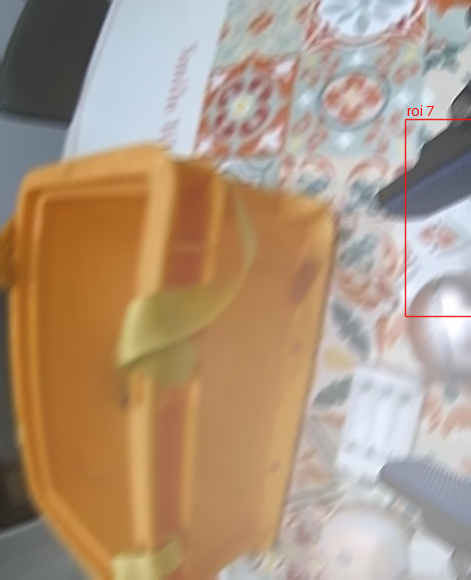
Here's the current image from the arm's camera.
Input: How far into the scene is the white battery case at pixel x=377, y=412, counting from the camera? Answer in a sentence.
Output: The distance from the camera to the white battery case at pixel x=377, y=412 is 8.8 in.
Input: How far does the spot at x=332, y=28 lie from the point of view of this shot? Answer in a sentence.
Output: Relative to the camera, the spot at x=332, y=28 sits at a depth of 9.7 in.
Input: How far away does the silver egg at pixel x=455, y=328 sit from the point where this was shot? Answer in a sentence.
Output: The distance between the lens and the silver egg at pixel x=455, y=328 is 6.8 in.
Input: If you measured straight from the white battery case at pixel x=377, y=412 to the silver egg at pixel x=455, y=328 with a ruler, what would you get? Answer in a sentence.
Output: The white battery case at pixel x=377, y=412 and the silver egg at pixel x=455, y=328 are 3.2 in apart.
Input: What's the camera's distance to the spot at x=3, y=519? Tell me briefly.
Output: The spot at x=3, y=519 sits 34.7 in from the camera.
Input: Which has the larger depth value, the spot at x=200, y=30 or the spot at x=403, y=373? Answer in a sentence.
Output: From the camera's viewpoint, the farther of the spot at x=200, y=30 and the spot at x=403, y=373 is the spot at x=200, y=30.
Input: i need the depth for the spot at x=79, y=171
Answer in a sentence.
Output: The spot at x=79, y=171 appears at a camera distance of 7.3 in.
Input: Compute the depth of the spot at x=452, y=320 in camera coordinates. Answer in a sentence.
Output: The range from the camera to the spot at x=452, y=320 is 6.9 in.
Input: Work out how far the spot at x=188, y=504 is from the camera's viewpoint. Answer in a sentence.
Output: The camera is separated from the spot at x=188, y=504 by 7.1 in.
